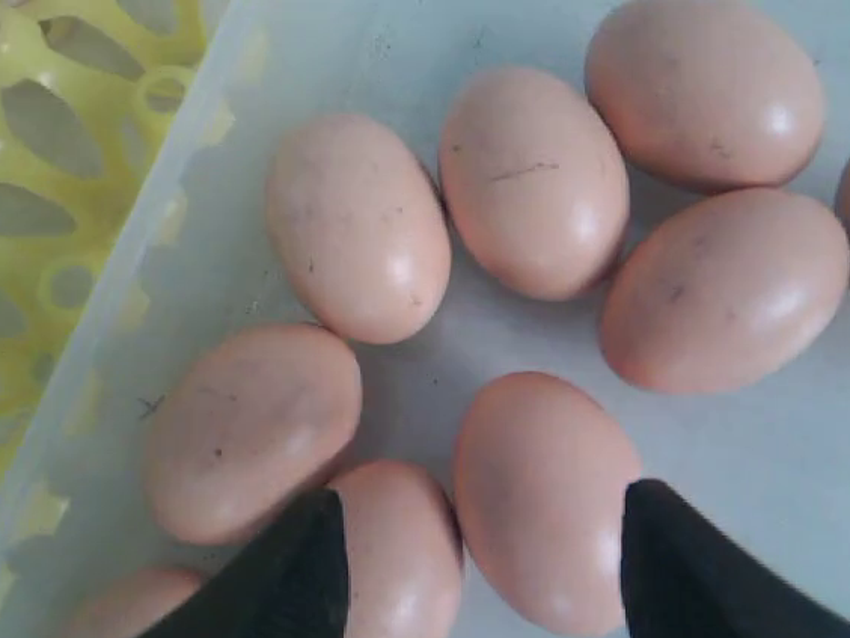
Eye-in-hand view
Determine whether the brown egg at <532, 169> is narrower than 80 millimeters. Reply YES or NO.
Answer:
YES
